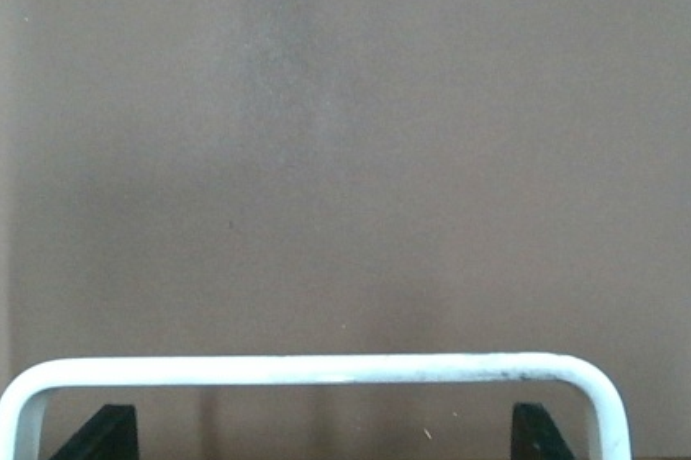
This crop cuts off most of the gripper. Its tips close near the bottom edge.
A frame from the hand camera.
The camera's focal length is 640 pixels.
(1) Say the depth of the white handle located at 23,403. Reply in plain English.
Solution: Maybe 15.5 cm.
(2) If the gripper were to line up with the white handle located at 23,403, would it shift left or right? Reply in plain English.
Solution: Confirmed: left.
(3) vertical distance from gripper axis to the white handle located at 23,403 (gripper frame)? Reply in plain English.
Solution: Estimate: 1.2 cm up.
